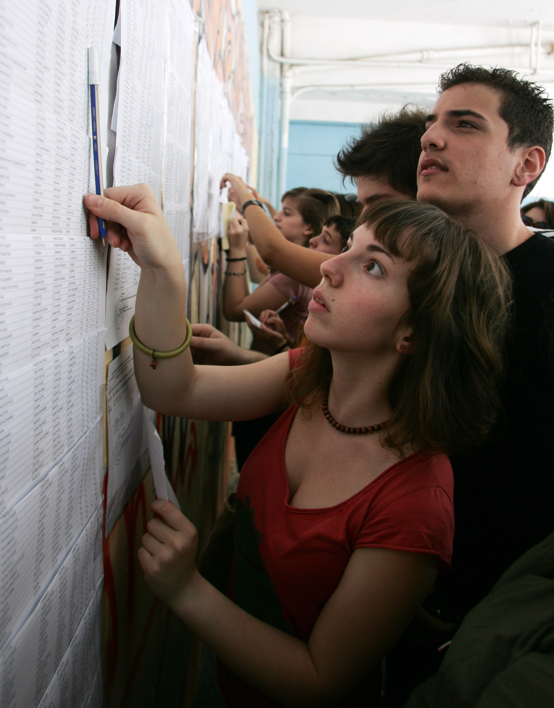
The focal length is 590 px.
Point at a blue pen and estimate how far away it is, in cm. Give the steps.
Location: (96, 129)
Opposite edges: (91, 47), (103, 243)
Span in the image = sqrt((103 - 91)**2 + (243 - 47)**2) = 196 px
Actual span ~ 15.6 cm
Depth = focal length * actual span / span in the image = 590 * 15.6 / 196 = 47.0 cm
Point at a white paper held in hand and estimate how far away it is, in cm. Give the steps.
Location: (159, 464)
Opposite edges: (146, 415), (178, 508)
Span in the image = sqrt((178 - 146)**2 + (508 - 415)**2) = 98 px
Actual span ~ 10.5 cm
Depth = focal length * actual span / span in the image = 590 * 10.5 / 98 = 63.2 cm
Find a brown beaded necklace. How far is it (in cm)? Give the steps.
Location: (346, 427)
Opposite edges: (321, 408), (381, 430)
Span in the image = sqrt((381 - 321)**2 + (430 - 408)**2) = 64 px
Actual span ~ 7.6 cm
Depth = focal length * actual span / span in the image = 590 * 7.6 / 64 = 70.1 cm
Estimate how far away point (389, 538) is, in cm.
57.9
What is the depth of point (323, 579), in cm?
62.2
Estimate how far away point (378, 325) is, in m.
0.668
